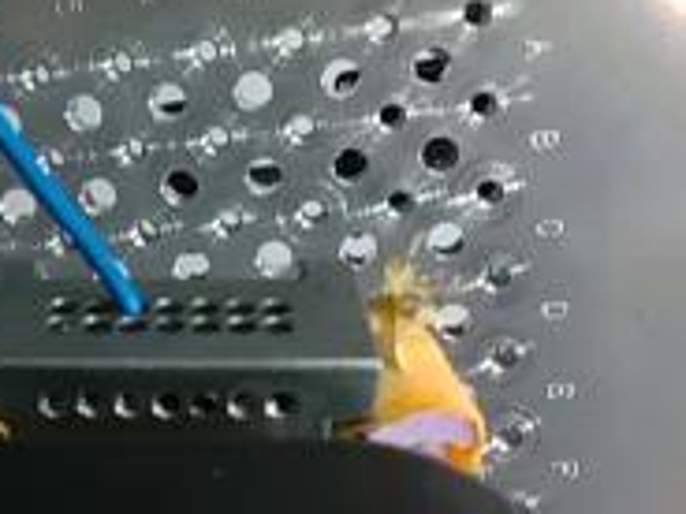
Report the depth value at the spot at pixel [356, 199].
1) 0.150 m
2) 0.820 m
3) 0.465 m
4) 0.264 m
4
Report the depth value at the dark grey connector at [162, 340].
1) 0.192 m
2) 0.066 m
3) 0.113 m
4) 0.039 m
3
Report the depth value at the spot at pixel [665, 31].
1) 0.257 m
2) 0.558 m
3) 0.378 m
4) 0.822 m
1
